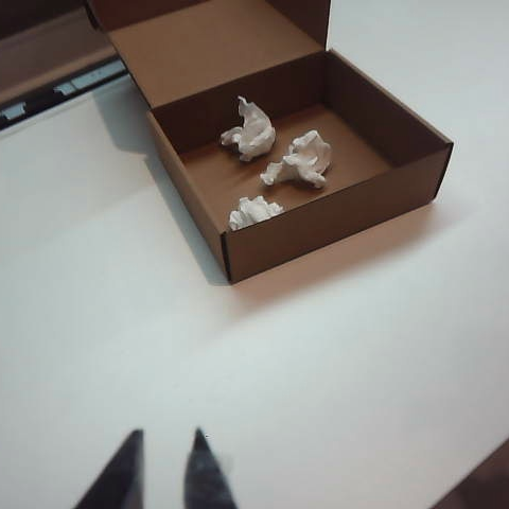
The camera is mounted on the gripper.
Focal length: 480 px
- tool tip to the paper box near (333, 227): 0.328 metres
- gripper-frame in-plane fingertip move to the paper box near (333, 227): 0.105 metres to the right, then 0.093 metres down
